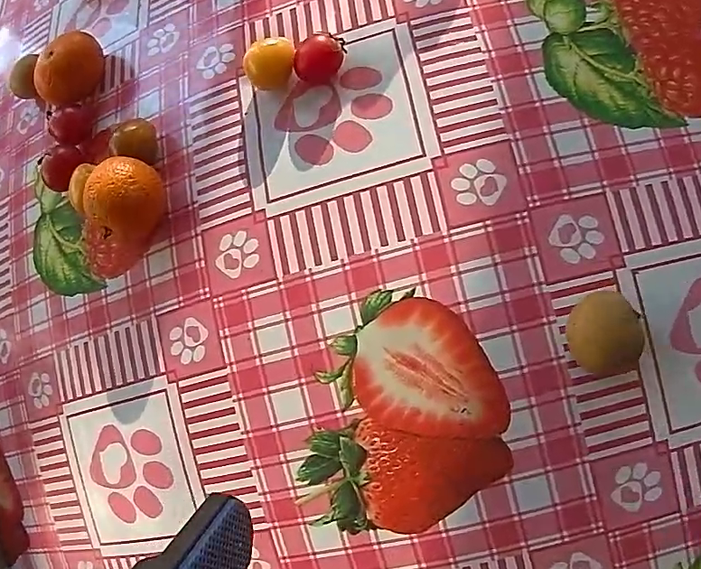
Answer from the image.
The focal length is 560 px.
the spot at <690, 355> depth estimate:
17.2 cm
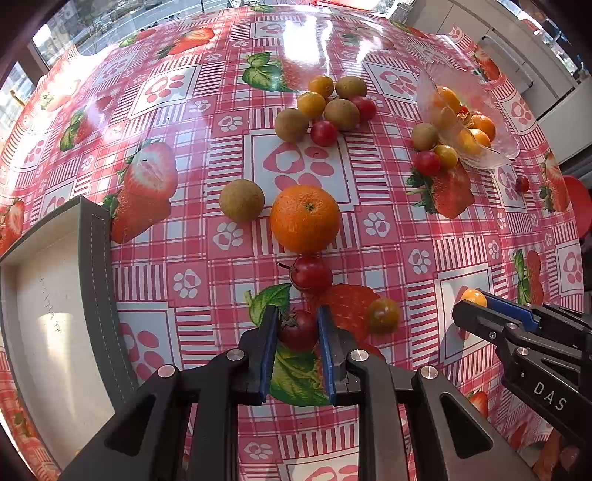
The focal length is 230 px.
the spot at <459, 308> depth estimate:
11.0 cm
